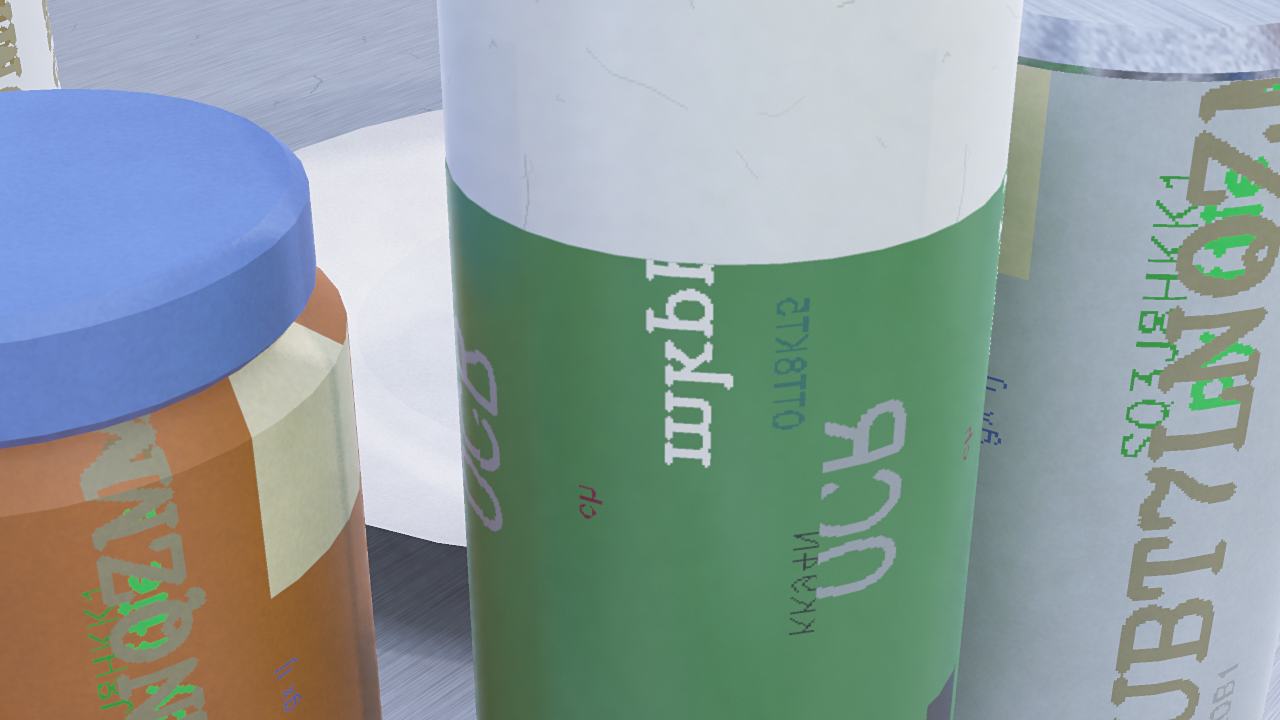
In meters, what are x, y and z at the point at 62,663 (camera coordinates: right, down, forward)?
(-0.062, 0.033, 0.198)

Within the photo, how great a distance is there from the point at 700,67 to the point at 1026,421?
3.52 inches

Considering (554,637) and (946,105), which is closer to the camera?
(946,105)

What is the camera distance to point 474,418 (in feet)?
0.654

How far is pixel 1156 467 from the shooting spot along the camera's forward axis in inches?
9.16

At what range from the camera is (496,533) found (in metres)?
0.202

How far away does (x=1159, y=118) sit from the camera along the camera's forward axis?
21.1cm

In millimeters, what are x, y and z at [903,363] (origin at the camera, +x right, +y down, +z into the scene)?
(26, 0, 183)

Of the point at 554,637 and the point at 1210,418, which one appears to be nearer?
the point at 554,637

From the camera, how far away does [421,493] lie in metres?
0.327

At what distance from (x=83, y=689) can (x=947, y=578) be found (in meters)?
0.095

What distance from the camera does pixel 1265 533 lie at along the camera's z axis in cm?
24.6

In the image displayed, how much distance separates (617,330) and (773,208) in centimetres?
2.0

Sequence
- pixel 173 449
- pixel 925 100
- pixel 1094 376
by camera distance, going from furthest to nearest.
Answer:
pixel 1094 376 → pixel 173 449 → pixel 925 100

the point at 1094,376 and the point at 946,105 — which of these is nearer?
the point at 946,105

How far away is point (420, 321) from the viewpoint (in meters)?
0.405

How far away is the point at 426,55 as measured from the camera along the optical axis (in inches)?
22.61

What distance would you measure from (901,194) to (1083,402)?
0.067 meters

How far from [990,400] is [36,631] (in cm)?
11.8

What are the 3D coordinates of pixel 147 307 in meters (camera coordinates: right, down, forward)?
(-0.051, -0.005, 0.189)

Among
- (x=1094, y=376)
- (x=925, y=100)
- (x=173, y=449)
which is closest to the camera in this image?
(x=925, y=100)

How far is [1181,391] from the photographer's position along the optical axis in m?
0.228

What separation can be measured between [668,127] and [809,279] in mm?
20
